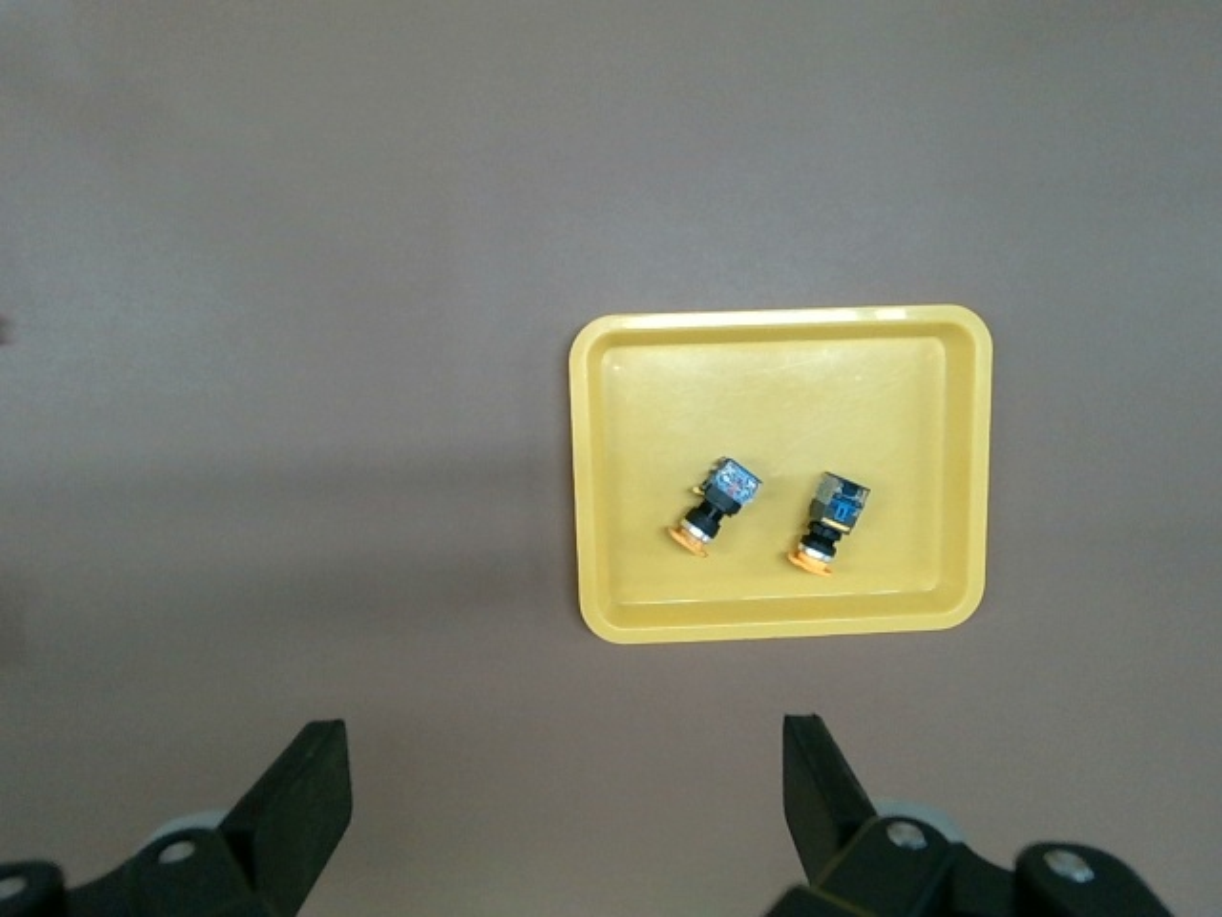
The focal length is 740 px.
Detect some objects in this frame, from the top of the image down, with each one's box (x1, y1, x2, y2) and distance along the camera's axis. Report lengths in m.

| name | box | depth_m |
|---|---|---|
| yellow tray | [569, 306, 991, 644] | 0.608 |
| small blue toy figure | [666, 458, 762, 558] | 0.584 |
| small blue toy figure | [789, 472, 871, 577] | 0.583 |

